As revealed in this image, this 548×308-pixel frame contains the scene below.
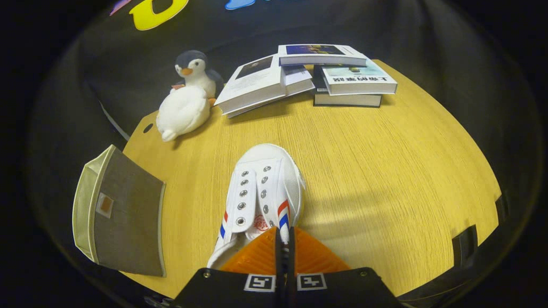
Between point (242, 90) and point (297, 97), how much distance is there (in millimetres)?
148

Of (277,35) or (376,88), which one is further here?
(277,35)

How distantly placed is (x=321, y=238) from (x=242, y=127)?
1.061 feet

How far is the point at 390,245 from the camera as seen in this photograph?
0.18 m

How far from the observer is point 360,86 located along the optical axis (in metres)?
0.33

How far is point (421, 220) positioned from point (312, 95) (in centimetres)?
40.8

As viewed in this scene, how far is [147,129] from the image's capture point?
0.59 meters

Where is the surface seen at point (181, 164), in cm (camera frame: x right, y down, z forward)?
(-23.3, 2.7, 39.7)

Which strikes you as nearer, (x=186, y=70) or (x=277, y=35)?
(x=186, y=70)

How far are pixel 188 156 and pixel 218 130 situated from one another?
0.354 feet

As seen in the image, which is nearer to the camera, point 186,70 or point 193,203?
point 193,203

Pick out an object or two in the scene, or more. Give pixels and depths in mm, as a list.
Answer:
- wooden table [392,176]: 249 mm

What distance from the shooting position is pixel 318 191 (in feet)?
0.90

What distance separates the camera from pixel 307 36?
54.8 centimetres

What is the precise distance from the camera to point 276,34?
0.55 m

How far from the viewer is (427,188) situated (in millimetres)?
212

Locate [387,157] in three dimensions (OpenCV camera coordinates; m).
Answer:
(0.208, 0.006, 0.273)

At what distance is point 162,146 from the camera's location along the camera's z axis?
1.545 ft
